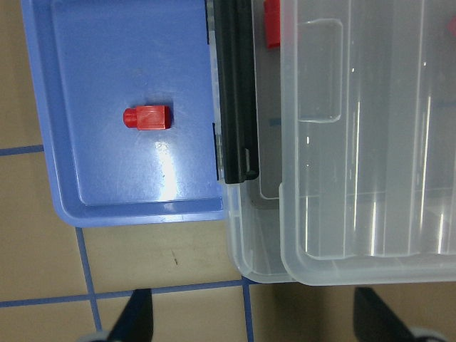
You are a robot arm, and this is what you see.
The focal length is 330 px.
In which direction and by how much should the end effector translate sideways to align with the blue tray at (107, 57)? Answer in a sentence.

Compared with the fingertips, the blue tray sits off to the side by 17.6 cm to the left.

gripper pushed 19 cm where it points... still short of the blue tray?

yep

